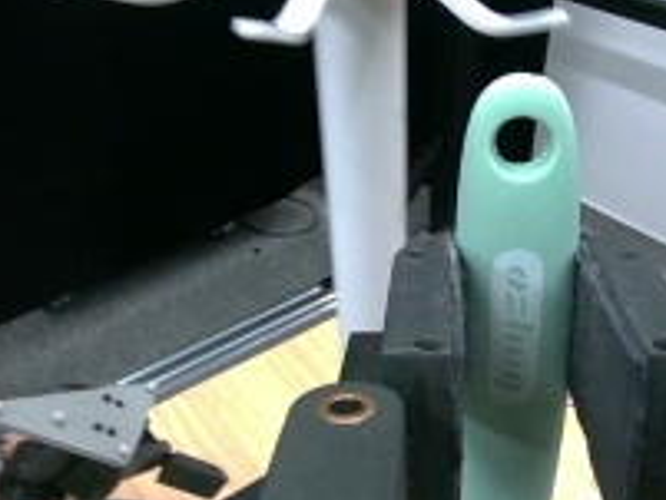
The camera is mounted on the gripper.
The distance between the camera and the mint-green spatula at x=515, y=349 comes out to 0.4 feet.
Of the two, point x=203, y=471 and point x=624, y=200, the one nearest the camera is point x=203, y=471.
The distance from the camera to point x=313, y=147 is 5.8 feet.
Point x=482, y=425 is at a depth of 0.4 feet.
